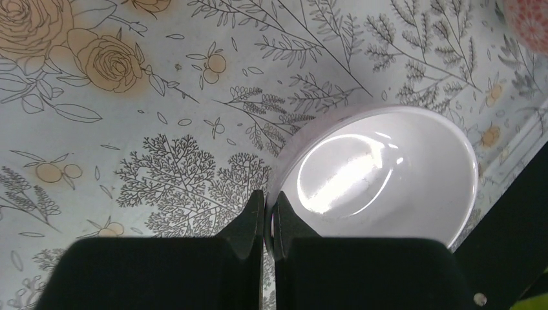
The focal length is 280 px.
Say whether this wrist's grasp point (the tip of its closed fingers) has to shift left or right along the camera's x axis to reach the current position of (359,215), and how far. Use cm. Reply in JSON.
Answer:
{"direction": "right", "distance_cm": 5.5}

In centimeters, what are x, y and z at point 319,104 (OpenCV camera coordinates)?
(2.8, -3.4, 17.9)

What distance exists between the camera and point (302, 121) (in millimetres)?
179

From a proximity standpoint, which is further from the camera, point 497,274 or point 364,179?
point 497,274

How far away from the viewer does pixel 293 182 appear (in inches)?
6.18

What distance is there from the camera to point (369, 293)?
0.03 metres

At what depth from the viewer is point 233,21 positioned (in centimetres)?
14.8

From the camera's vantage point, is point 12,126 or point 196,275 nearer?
point 196,275

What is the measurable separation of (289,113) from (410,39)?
0.10m

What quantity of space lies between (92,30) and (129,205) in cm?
9.5

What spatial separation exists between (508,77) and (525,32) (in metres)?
0.07

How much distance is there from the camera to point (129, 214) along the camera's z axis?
0.17m

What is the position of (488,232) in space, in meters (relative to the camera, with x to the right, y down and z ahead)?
(0.170, 0.059, 0.219)

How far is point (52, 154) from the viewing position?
0.471ft

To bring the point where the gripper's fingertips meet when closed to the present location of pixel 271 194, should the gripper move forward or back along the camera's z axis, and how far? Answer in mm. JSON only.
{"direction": "back", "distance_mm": 27}

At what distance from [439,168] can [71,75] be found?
193 millimetres

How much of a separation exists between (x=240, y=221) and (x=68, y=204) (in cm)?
11.7

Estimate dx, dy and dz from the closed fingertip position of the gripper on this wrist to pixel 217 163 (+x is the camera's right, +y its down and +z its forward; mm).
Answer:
(-33, -16, 22)

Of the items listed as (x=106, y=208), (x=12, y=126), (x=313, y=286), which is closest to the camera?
(x=313, y=286)

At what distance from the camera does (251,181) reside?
18.2cm

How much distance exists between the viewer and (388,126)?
147mm

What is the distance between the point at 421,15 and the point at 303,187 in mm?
137

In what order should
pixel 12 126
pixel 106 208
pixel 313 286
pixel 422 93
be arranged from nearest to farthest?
pixel 313 286 < pixel 12 126 < pixel 106 208 < pixel 422 93

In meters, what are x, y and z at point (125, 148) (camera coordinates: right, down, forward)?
(-0.083, -0.005, 0.153)

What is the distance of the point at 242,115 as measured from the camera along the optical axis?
0.546ft

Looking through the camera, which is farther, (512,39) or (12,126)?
(512,39)

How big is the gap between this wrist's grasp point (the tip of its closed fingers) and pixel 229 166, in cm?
3.9
